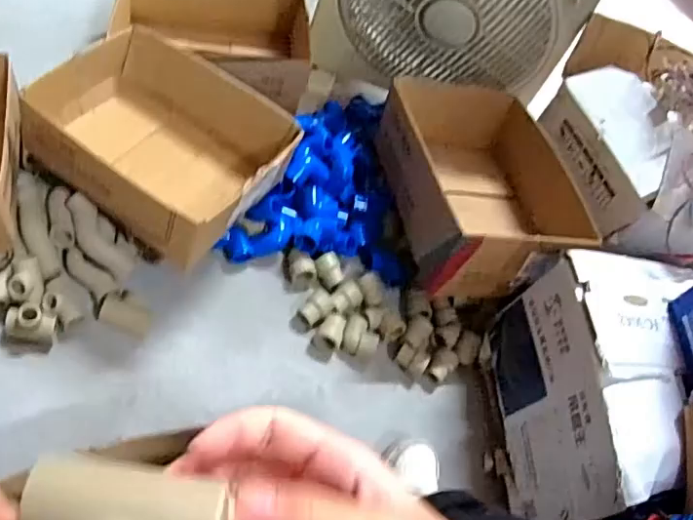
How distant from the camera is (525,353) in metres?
0.732

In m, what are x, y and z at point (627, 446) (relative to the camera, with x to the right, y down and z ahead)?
(0.312, 0.178, 0.574)

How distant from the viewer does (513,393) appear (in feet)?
2.425

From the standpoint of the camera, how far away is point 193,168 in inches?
28.34

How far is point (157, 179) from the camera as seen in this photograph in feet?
2.272

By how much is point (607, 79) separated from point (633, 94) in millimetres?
48

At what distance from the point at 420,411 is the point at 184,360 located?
31.1 centimetres

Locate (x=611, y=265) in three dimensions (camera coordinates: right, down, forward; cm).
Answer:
(32.7, -0.6, 68.8)

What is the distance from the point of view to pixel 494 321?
2.610ft

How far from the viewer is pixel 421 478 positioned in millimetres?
666

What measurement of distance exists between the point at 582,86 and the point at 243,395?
658 mm

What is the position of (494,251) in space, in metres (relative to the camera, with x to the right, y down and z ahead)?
(0.178, -0.015, 0.708)

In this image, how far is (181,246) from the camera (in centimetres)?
61.3

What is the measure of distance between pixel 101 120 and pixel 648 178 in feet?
2.339

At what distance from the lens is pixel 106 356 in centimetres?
65.1

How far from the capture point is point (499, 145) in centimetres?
91.5
